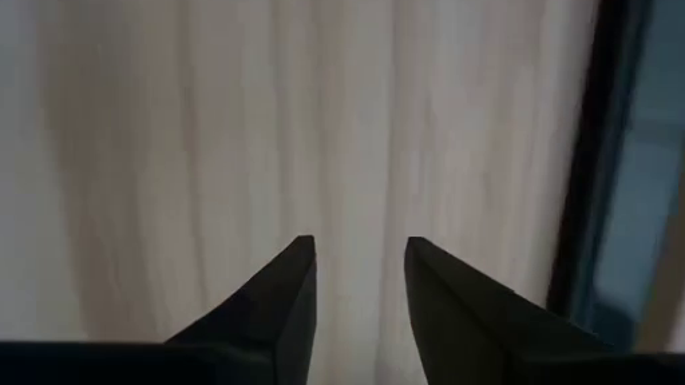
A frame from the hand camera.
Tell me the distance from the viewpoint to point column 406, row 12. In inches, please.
~8 inches
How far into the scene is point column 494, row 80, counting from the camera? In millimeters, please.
~232 millimeters
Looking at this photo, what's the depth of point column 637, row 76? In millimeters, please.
~260 millimeters
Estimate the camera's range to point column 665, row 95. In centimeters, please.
~28 centimeters
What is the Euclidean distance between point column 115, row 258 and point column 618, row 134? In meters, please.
~0.28 meters
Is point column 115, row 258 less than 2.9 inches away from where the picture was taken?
no
